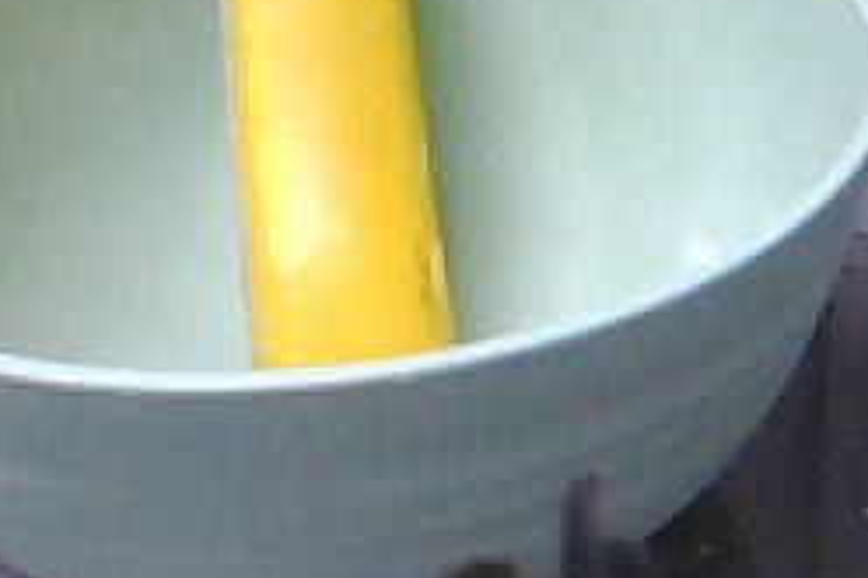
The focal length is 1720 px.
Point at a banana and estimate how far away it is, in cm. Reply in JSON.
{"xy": [327, 96], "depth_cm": 33.5}
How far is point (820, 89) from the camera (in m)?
0.320
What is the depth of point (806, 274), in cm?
26.1
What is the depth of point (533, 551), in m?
0.264
